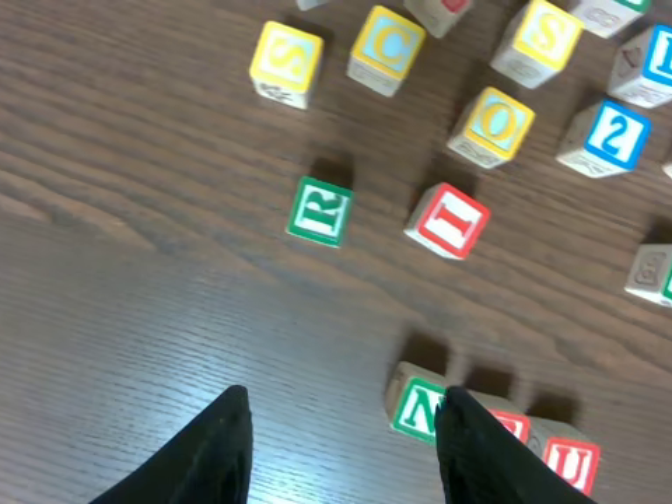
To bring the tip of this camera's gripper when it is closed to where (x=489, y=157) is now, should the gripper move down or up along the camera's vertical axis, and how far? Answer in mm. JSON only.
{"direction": "up", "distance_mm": 85}

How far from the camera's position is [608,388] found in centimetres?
27.4

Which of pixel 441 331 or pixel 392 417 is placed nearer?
pixel 392 417

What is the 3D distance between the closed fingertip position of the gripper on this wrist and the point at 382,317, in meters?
0.171

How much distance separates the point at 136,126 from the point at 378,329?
17.8 centimetres

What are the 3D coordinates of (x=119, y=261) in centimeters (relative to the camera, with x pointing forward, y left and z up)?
(25.5, 12.1, -0.5)

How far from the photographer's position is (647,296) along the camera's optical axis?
0.859 feet

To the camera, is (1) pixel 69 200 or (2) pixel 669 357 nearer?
(1) pixel 69 200

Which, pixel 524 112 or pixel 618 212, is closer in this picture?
pixel 524 112

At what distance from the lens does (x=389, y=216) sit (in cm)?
26.3

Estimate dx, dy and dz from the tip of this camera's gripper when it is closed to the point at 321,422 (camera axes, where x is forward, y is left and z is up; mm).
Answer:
(169, 9, -65)

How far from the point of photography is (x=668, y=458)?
27.7cm

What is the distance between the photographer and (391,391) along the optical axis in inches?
10.20

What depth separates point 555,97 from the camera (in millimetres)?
266

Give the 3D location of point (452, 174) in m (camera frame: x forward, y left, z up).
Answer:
(0.264, -0.068, 0.045)

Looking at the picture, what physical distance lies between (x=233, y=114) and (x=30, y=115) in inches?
4.36

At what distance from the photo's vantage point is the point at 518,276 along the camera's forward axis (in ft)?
0.879

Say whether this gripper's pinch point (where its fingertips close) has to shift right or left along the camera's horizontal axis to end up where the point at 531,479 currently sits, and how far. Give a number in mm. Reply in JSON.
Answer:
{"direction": "right", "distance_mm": 25}

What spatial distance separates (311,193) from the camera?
0.230 m

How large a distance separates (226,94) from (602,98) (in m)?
0.221

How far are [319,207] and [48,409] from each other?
0.628ft

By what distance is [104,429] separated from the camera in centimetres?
25.8

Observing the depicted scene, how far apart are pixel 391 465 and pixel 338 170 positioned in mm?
176

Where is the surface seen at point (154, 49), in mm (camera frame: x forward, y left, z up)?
(252, 101, 112)
